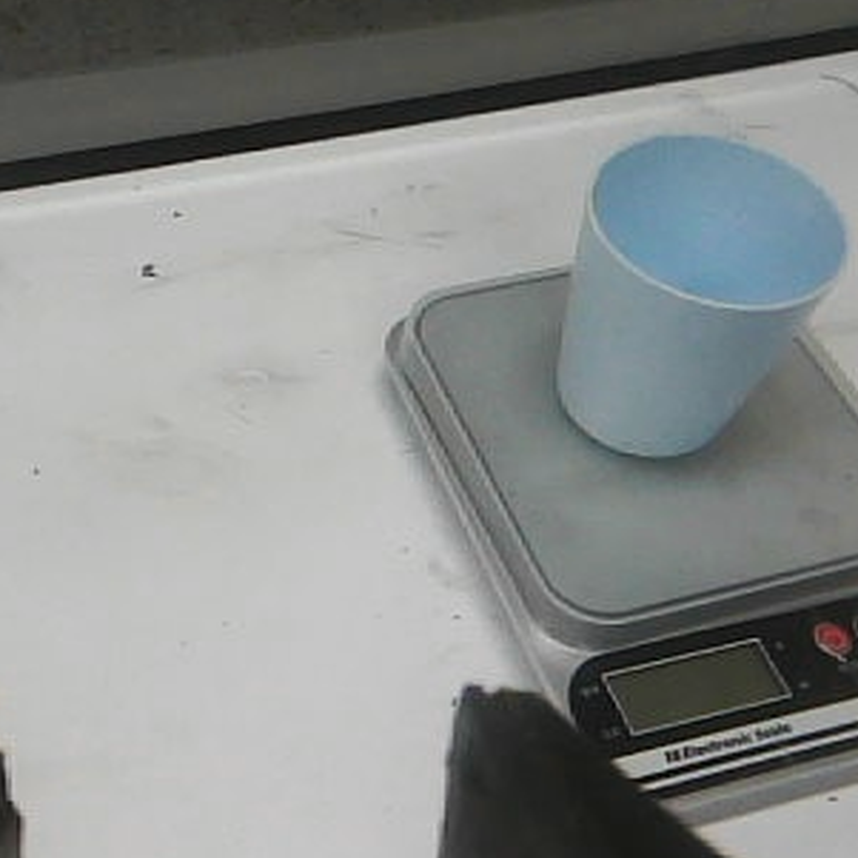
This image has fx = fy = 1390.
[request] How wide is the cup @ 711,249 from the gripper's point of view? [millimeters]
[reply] 66 mm, roughly.
